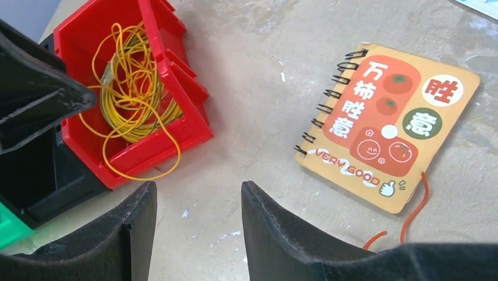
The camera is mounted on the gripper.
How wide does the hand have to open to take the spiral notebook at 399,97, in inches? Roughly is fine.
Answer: 3
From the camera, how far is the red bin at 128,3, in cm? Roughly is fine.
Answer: 33
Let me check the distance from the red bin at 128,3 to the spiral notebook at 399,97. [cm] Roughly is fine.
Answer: 26
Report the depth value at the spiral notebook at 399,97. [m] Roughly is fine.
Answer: 0.22
